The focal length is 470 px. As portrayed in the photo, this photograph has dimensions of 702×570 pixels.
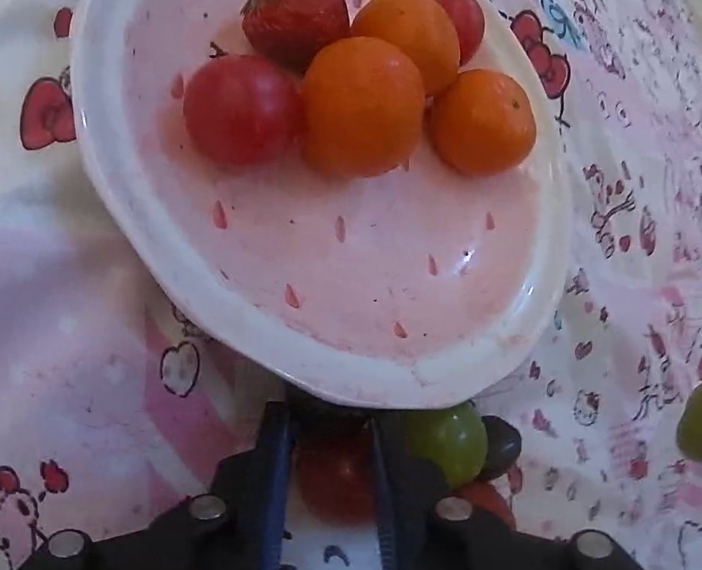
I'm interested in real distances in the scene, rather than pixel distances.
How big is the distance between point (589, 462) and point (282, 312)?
6.68 inches

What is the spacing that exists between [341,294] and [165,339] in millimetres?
57

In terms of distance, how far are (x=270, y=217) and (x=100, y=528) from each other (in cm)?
9.8

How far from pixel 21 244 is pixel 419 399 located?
108 millimetres

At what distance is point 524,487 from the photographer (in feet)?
0.554

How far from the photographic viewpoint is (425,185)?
17.6 centimetres

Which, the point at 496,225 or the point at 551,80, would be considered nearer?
the point at 496,225

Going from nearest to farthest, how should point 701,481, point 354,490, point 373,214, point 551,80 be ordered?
point 354,490
point 373,214
point 551,80
point 701,481

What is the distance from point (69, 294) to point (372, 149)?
0.088 metres

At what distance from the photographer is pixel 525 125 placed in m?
0.163

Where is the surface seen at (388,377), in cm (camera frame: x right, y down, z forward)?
(1.0, 2.5, 12.4)

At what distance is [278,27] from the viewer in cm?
12.3

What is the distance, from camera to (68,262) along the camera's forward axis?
0.298 ft

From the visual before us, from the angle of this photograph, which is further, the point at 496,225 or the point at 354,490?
the point at 496,225

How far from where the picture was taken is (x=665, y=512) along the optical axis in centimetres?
23.3

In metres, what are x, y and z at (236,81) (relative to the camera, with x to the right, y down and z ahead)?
(-0.029, -0.053, 0.110)

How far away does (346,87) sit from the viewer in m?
0.118

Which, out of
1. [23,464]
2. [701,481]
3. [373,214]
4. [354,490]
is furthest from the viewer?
[701,481]

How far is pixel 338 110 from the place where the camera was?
11.9cm

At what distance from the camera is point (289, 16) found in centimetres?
12.2

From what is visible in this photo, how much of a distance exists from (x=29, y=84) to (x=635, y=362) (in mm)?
277

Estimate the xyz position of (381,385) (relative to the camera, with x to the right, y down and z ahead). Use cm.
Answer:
(0.8, 2.6, 12.0)

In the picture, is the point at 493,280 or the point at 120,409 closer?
the point at 120,409
